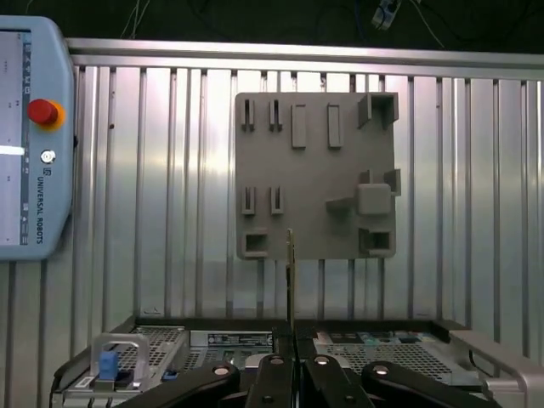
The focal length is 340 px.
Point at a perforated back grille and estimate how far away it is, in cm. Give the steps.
Position in the image: (410, 356)
Edge pixels: (327, 352), (442, 364)
Span in pixels = √((442 − 327)² + (364 − 352)²) = 116 px
True span ≈ 11.3 cm
Distance from the camera = focal length × true span ÷ span in pixels = 340 × 11.3 ÷ 116 = 33.1 cm
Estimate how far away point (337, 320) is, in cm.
43.7
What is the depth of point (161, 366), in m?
0.31
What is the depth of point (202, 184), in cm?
43.9
